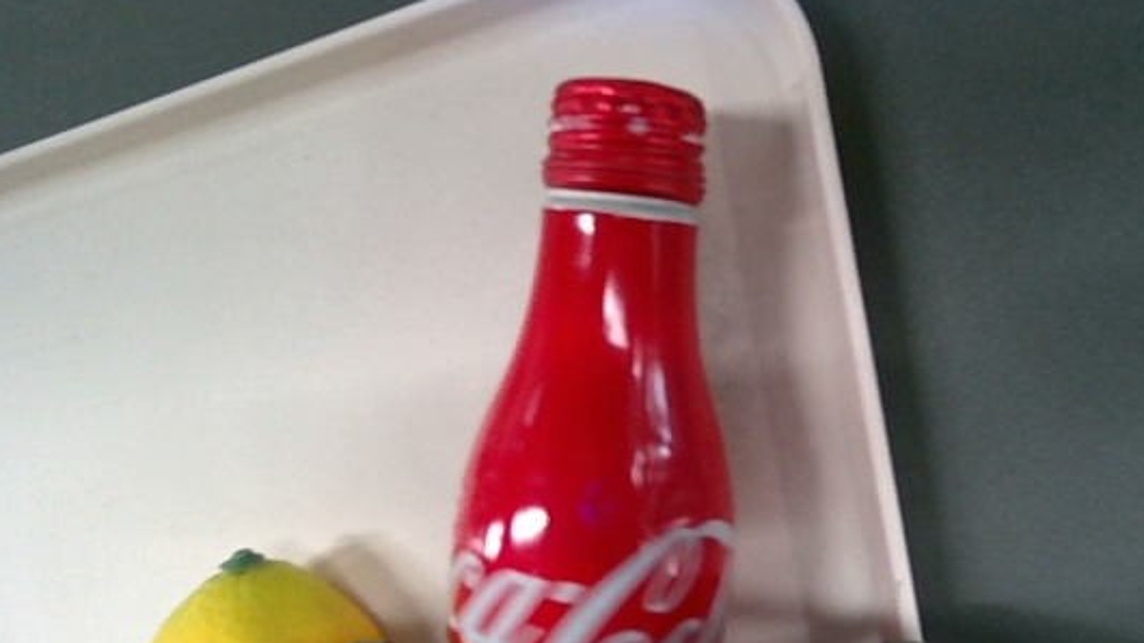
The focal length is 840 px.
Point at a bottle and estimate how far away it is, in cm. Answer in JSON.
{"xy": [592, 551], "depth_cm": 13.4}
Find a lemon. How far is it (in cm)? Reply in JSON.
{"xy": [251, 641], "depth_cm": 17.1}
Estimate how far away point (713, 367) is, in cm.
18.2
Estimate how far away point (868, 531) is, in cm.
17.6
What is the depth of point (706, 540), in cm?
14.4
